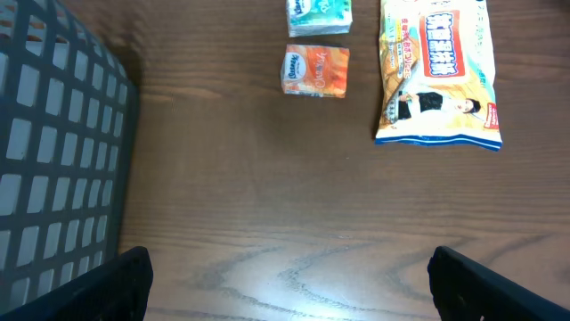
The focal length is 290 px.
Is the horizontal gap from the red label located at (x=443, y=65) to the right edge bigger than half the image width?
No
Seen from the camera, does reaching the small teal-green packet located at (x=317, y=17) from its left put the hand between the red label located at (x=443, y=65) and the small teal-green packet located at (x=317, y=17)?
No
